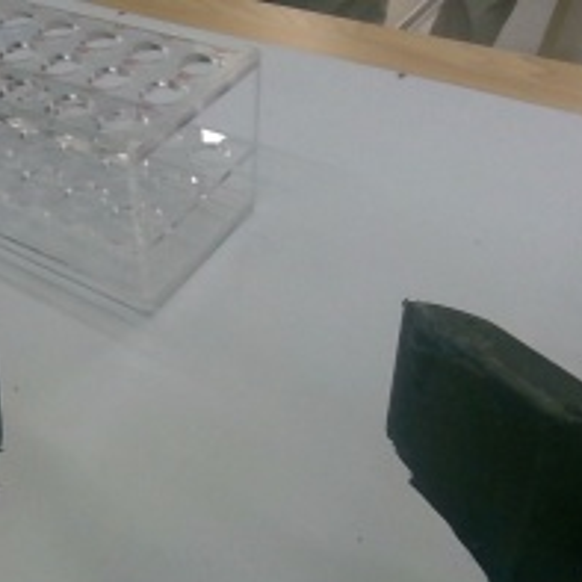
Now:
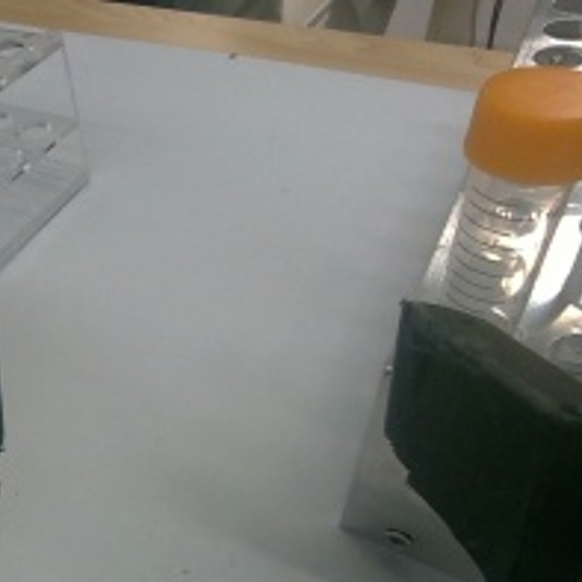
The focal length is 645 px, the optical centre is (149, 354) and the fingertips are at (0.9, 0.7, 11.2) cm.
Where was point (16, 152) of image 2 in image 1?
[190, 177]
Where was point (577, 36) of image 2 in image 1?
out of view
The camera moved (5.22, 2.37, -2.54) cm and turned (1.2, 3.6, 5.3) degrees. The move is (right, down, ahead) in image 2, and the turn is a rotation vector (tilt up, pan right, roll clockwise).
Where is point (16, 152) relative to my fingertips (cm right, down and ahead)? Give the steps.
In image 1: (190, 177)
Lens distortion: small
With the camera's turn undone = (190, 177) rotated by (-1.2, -3.6, -5.3) degrees = (134, 191)
Disparity in x = 134 - 16 = 118 px
Pixels from centre = 134 - 149 = -15 px
Depth = (focal length * move right - pixels from centre * move ahead) / disparity = (645 * 5.22 - (-15) * (-2.54)) / 118 = (3366.9 - 38.1) / 118 = 3328.8 / 118 = 28.2 cm
Right of the camera = (x - centre x) * depth / focal length = (16 - 149) * 28.2 / 645 = -5.8 cm
Down from the camera = (y - centre y) * depth / focal length = (152 - 354) * 28.2 / 645 = -8.8 cm
Offset = (right, down, depth) - fingertips = (-5.8, -8.8, 28.2) - (0.9, 0.7, 11.2) = (-6.7, -9.5, 17.0) cm
Between the fingers? no
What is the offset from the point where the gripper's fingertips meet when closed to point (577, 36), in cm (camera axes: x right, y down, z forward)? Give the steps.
In image 1: out of view, so can't triangulate
Depth by eye ≈ 22.6 cm
Right of the camera ≈ 15.2 cm
Down from the camera ≈ -11.3 cm
Offset = (right, down, depth) - fingertips = (15.2, -11.3, 22.6) - (0.9, 0.7, 11.2) = (14.3, -12.0, 11.4) cm
Between the fingers? no
